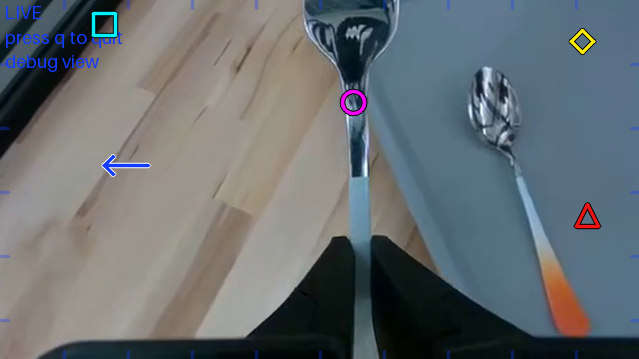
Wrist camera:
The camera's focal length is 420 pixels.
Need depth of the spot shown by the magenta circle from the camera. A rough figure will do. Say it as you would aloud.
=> eleven centimetres
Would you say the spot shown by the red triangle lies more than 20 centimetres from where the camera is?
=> yep
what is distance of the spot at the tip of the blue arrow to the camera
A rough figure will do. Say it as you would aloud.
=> thirty-three centimetres
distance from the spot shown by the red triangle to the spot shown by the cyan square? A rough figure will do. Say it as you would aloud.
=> forty-two centimetres
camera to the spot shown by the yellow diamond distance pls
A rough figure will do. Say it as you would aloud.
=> thirty centimetres
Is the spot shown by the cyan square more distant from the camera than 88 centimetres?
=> nope
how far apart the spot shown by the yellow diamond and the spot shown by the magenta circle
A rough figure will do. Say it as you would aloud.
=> twenty-eight centimetres
